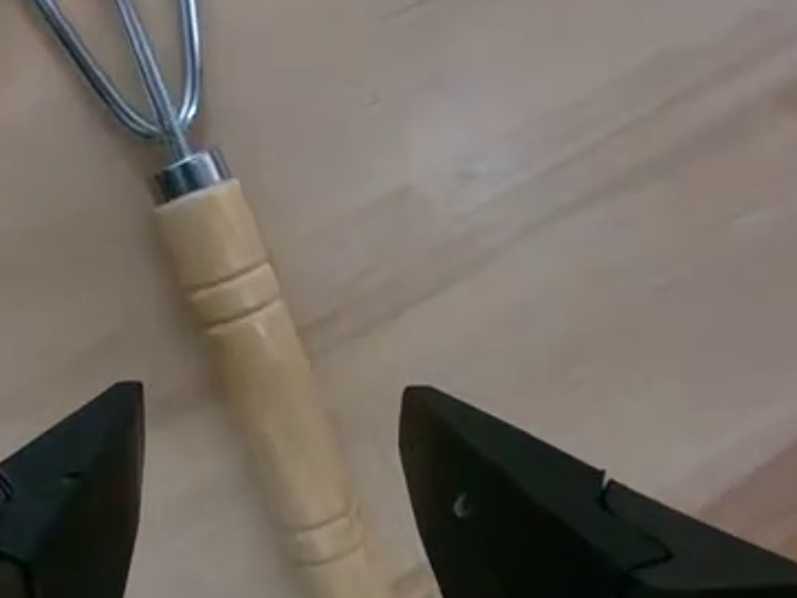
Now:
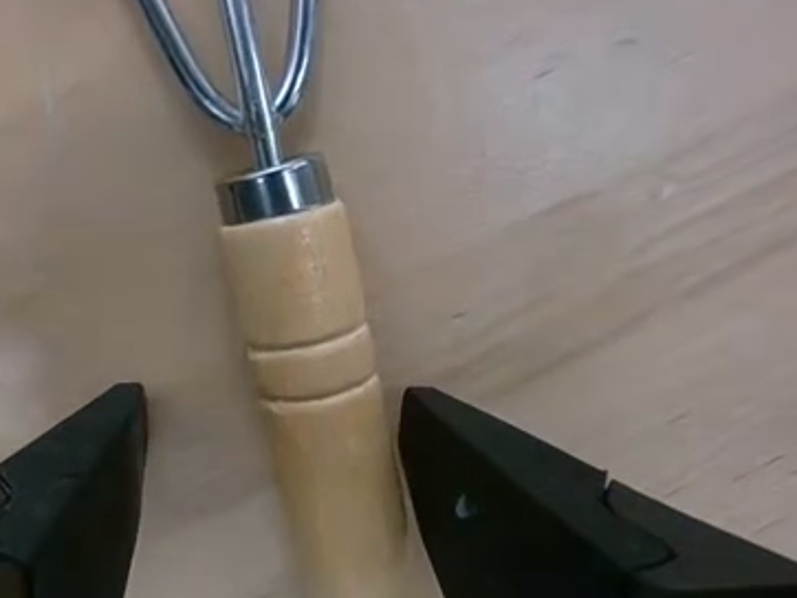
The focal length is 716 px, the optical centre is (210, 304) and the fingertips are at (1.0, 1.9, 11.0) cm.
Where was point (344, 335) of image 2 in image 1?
[253, 269]
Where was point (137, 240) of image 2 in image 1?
[82, 225]
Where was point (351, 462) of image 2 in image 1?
[276, 366]
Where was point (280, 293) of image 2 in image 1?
[203, 247]
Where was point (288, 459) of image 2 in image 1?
[226, 370]
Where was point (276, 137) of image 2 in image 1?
[184, 140]
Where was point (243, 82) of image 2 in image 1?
[156, 108]
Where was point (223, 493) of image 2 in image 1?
[174, 409]
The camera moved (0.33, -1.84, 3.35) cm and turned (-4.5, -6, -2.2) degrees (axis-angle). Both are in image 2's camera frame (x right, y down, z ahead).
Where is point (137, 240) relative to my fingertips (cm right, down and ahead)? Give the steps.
Same point in image 1: (82, 225)
Lens distortion: small
Corrected for the turn = (82, 225) rotated by (4.5, 6, 2.2) degrees = (161, 165)
Parallax in y = 165 − 240 = -75 px
Pixels from centre = 165 − 304 = -139 px
Depth = (focal length × move down − pixels from centre × move ahead) ÷ parallax = (716 × (-1.84) − (-139) × 3.35) ÷ (-75) = (-1317.44 − (-465.65)) ÷ (-75) = -851.79 ÷ (-75) = 11.4 cm
Right of the camera = (x − centre x) × depth ÷ focal length = (137 − 210) × 11.4 ÷ 716 = -1.2 cm
Down from the camera = (y − centre y) × depth ÷ focal length = (240 − 304) × 11.4 ÷ 716 = -1.0 cm
From the fingertips = (right, down, depth) − fingertips = (-1.2, -1.0, 11.4) − (1.0, 1.9, 11.0) = (-2.2, -2.9, 0.4) cm
Would the fingertips close on that exact spot? no
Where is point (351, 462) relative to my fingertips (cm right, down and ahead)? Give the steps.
Same point in image 1: (276, 366)
Lens distortion: small
Corrected for the turn = (276, 366) rotated by (4.5, 6, 2.2) degrees = (351, 314)
Parallax in y = 314 − 462 = -148 px
Pixels from centre = 314 − 304 = 10 px
Depth = (focal length × move down − pixels from centre × move ahead) ÷ parallax = (716 × (-1.84) − 10 × 3.35) ÷ (-148) = (-1317.44 − 33.5) ÷ (-148) = -1350.94 ÷ (-148) = 9.1 cm
Right of the camera = (x − centre x) × depth ÷ focal length = (351 − 210) × 9.1 ÷ 716 = 1.8 cm
Down from the camera = (y − centre y) × depth ÷ focal length = (462 − 304) × 9.1 ÷ 716 = 2.0 cm
From the fingertips = (right, down, depth) − fingertips = (1.8, 2.0, 9.1) − (1.0, 1.9, 11.0) = (0.8, 0.1, -1.9) cm
Would the fingertips close on that exact spot? yes
